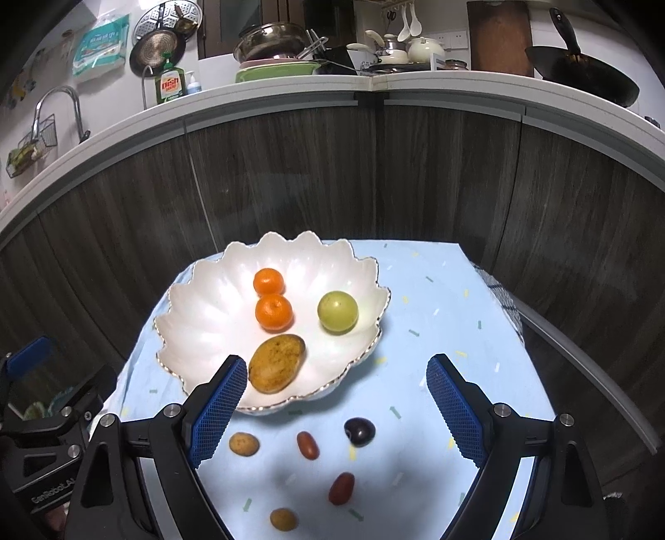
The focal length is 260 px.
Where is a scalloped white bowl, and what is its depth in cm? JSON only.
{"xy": [200, 299], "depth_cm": 33.2}
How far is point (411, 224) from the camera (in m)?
0.60
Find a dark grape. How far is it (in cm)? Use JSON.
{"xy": [360, 431], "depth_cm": 20.1}
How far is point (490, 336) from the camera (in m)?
0.29
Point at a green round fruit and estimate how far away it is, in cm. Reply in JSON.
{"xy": [338, 310], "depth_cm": 28.8}
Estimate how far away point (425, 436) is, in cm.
20.5
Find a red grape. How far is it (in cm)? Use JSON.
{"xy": [308, 445], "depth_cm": 19.9}
